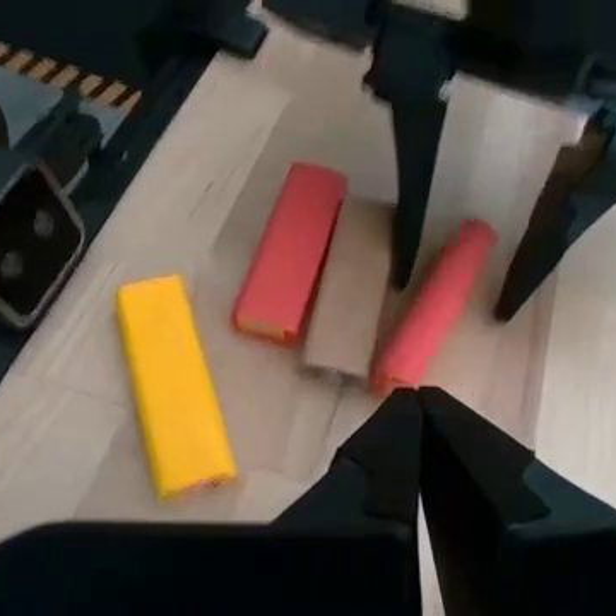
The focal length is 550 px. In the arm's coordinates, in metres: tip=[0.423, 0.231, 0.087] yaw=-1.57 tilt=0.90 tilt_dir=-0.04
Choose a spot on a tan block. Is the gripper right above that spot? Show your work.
Tan block: pixel (343, 308)
Spot straight below the gripper: (385, 499)
Error right in the image ~ -0.016 m
Error up in the image ~ 0.063 m
Image right, in the arm's axes = (cos(yaw), sin(yaw)) = (cos(-1.57), sin(-1.57)) = (0.001, -1.000)
Image up, in the arm's axes = (-sin(yaw), cos(yaw)) = (1.000, 0.001)
Move = error right * image right + error up * image up = -0.016 * (0.001, -1.000) + 0.063 * (1.000, 0.001) = (0.063, 0.016) m
Target = tip + move = (0.423, 0.231) + (0.063, 0.016) = (0.486, 0.247) m
Length of the move = sqrt(0.063**2 + 0.016**2) = 0.065 m
Lined up (within 0.02 m)? 0.065 >= 0.02, so no
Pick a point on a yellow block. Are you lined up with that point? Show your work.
Yellow block: pixel (175, 384)
Spot straight below the gripper: (385, 499)
Error right in the image ~ -0.069 m
Error up in the image ~ 0.030 m
Image right, in the arm's axes = (cos(yaw), sin(yaw)) = (cos(-1.57), sin(-1.57)) = (0.001, -1.000)
Image up, in the arm's axes = (-sin(yaw), cos(yaw)) = (1.000, 0.001)
Move = error right * image right + error up * image up = -0.069 * (0.001, -1.000) + 0.030 * (1.000, 0.001) = (0.030, 0.069) m
Target = tip + move = (0.423, 0.231) + (0.030, 0.069) = (0.453, 0.300) m
Length of the move = sqrt(0.030**2 + 0.069**2) = 0.075 m
Lined up (within 0.02 m)? 0.075 >= 0.02, so no
